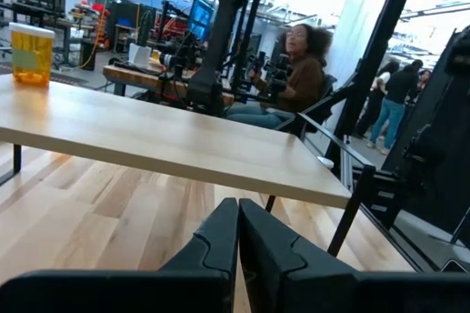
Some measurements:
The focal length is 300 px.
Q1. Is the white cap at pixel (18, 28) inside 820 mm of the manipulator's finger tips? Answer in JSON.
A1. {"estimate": true}

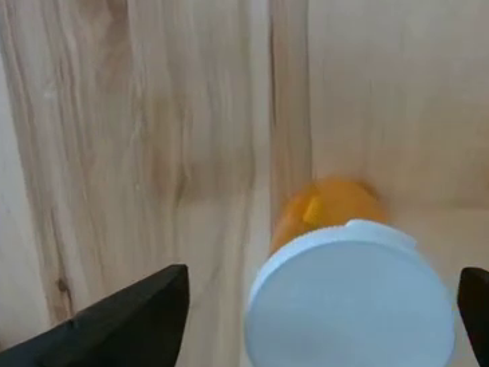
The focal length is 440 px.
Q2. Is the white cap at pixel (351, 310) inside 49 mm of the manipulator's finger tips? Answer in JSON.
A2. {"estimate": true}

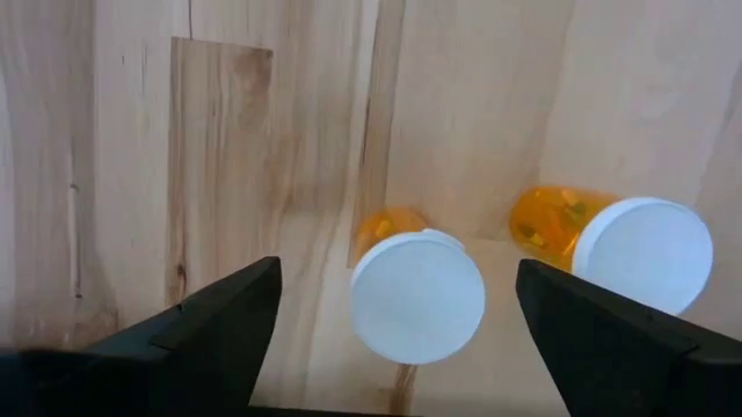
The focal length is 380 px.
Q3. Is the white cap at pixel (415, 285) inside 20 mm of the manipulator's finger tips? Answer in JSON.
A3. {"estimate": true}

